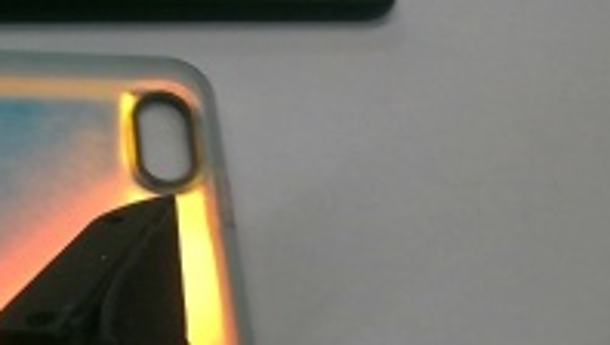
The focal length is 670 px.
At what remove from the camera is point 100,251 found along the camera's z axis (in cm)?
8.4

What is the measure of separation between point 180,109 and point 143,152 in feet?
0.059

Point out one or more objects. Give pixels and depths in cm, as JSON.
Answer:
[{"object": "shiny case", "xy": [1, 238], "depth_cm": 15.8}]

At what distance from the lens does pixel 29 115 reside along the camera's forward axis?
177mm

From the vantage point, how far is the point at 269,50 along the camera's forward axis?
214 mm

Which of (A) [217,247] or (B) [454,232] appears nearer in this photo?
(A) [217,247]

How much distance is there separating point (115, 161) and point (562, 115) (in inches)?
6.17

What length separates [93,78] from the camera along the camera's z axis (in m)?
0.189

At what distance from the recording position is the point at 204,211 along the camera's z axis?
17.6 centimetres

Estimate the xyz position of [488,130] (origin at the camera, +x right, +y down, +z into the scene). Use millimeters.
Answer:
(62, -14, 224)

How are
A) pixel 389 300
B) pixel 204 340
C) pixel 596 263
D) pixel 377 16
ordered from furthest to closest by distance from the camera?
pixel 377 16 → pixel 596 263 → pixel 389 300 → pixel 204 340

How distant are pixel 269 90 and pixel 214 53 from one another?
2.0 cm

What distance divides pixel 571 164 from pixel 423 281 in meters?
0.081

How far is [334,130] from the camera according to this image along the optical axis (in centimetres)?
20.4

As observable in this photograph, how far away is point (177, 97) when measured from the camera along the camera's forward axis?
191mm

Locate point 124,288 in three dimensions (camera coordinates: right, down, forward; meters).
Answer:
(-0.021, 0.014, 0.079)

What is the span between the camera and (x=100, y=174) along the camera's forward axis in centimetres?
17.4

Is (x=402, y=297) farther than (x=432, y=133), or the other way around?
(x=432, y=133)
